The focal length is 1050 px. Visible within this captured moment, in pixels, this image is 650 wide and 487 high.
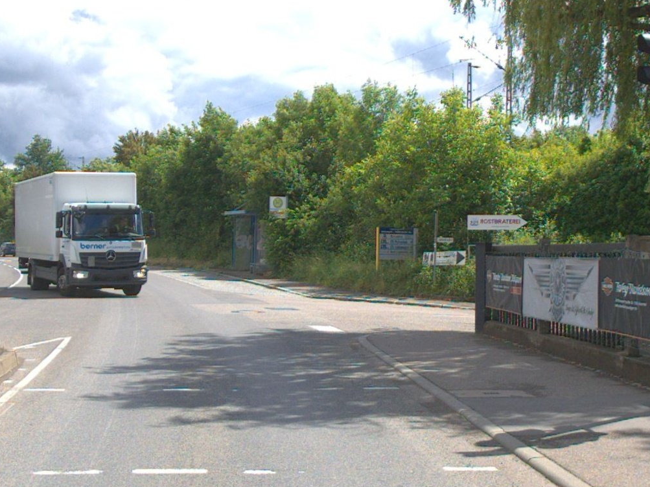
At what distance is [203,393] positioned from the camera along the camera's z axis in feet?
34.4

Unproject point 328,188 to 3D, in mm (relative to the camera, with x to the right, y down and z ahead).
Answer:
(141, -2326, 46774)

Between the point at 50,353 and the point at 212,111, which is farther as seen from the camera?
the point at 212,111

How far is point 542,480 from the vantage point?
271 inches

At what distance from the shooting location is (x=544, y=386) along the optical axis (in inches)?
426

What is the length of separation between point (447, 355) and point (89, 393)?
5.00 meters

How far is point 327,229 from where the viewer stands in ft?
143

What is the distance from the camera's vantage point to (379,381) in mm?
11362

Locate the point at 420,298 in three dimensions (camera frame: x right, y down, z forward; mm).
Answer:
(3011, 1652, 33356)

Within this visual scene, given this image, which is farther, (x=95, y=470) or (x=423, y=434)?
(x=423, y=434)

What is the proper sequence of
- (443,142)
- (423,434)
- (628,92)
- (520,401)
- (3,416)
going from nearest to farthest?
(423,434) → (3,416) → (520,401) → (628,92) → (443,142)

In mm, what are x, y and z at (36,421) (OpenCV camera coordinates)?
(-2415, 1427, 8652)

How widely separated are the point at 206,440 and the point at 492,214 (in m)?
26.8

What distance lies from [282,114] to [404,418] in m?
42.5

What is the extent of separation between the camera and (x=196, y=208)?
204 feet

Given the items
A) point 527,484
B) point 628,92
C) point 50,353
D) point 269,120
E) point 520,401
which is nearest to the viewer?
point 527,484

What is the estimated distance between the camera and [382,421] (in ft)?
29.3

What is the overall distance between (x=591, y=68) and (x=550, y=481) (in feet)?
45.1

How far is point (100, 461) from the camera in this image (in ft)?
23.7

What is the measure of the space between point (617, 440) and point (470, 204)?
93.1ft

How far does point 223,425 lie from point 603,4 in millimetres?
11664

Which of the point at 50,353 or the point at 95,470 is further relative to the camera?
the point at 50,353

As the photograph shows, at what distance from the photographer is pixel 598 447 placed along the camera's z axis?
759 cm
